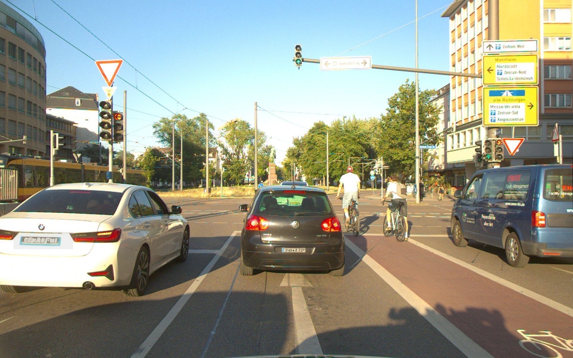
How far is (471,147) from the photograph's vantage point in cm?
5463

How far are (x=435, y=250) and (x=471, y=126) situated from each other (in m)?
46.9

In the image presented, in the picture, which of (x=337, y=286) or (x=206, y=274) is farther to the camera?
(x=206, y=274)

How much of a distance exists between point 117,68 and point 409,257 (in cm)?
947

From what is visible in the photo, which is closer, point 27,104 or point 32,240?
point 32,240

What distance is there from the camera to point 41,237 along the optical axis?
5716 millimetres

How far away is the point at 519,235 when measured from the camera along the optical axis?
9338mm

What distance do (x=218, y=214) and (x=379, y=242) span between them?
1044cm

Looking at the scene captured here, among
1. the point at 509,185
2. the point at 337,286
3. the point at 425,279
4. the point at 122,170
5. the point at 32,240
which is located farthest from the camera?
the point at 122,170

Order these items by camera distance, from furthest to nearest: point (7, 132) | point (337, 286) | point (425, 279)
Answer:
1. point (7, 132)
2. point (425, 279)
3. point (337, 286)

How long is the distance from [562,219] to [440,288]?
316cm

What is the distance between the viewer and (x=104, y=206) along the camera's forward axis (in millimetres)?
6219

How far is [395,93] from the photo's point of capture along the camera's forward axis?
200 ft

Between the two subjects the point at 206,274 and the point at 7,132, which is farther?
the point at 7,132

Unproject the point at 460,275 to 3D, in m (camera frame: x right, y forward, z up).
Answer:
(2.90, 8.27, -1.62)

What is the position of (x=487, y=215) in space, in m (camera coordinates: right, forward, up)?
(4.36, 10.71, -0.83)

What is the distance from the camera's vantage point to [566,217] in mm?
8742

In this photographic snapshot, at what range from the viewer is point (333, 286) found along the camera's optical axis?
7253 millimetres

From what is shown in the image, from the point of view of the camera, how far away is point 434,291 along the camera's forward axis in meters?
6.94

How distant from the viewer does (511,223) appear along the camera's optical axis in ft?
31.4

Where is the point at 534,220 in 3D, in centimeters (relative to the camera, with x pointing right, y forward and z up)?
(443, 878, -77)

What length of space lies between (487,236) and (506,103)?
10.3 meters

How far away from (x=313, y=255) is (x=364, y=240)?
5.83m
